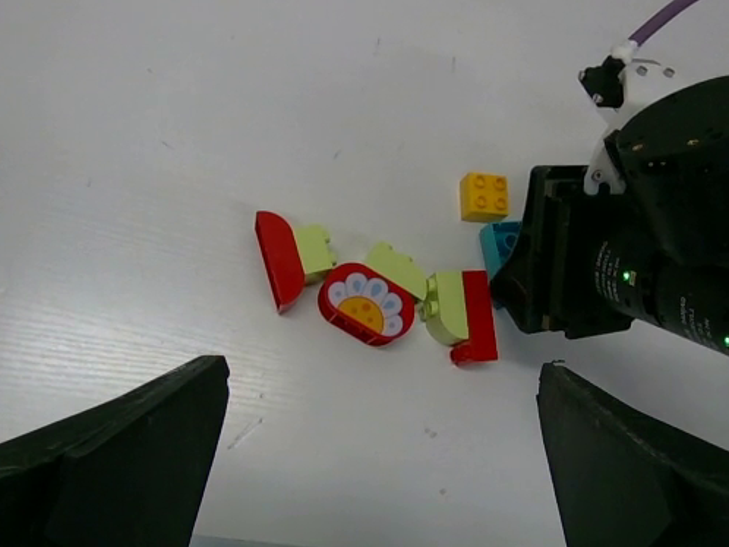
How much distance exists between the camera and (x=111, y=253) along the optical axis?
1.237 ft

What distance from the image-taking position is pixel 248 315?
385mm

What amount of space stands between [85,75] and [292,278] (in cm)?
20.0

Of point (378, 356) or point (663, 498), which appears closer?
point (663, 498)

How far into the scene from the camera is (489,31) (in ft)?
1.610

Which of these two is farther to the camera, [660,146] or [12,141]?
[12,141]

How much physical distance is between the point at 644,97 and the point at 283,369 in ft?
0.870

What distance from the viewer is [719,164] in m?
0.193

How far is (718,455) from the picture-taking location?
0.081 meters

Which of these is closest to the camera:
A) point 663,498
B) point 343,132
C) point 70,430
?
point 663,498

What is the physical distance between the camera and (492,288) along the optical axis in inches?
16.01

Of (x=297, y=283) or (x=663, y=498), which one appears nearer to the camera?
(x=663, y=498)

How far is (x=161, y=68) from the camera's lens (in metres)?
0.417

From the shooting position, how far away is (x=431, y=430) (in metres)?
0.391

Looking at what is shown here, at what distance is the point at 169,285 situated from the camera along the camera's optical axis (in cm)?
37.9

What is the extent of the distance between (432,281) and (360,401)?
0.095m

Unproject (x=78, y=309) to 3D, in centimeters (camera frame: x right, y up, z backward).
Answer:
(-17.6, -2.3, -36.4)

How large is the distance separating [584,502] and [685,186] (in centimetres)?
14.5

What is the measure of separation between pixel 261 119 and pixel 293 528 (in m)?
0.281

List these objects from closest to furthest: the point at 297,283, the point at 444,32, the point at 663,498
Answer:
the point at 663,498
the point at 297,283
the point at 444,32

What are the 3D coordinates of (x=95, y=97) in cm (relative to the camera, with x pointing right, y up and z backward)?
(-17.9, 11.7, -40.2)

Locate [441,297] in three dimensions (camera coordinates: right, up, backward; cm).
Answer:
(5.2, -1.7, -38.5)

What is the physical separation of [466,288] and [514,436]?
0.115 meters
